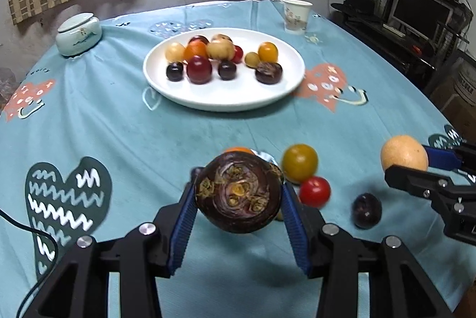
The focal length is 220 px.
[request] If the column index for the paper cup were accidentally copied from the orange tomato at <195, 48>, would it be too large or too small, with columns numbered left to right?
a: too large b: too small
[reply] b: too small
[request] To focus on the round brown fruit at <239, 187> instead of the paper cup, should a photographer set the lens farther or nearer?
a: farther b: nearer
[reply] b: nearer
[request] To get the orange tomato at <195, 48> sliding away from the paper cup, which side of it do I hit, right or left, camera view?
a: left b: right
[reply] b: right
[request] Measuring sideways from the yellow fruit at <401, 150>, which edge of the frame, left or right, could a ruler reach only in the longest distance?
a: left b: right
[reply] a: left
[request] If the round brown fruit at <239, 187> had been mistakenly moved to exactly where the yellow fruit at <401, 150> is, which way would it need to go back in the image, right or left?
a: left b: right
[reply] a: left
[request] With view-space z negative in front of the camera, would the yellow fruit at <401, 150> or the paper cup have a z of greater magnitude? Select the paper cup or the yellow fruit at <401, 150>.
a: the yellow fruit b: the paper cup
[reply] b: the paper cup
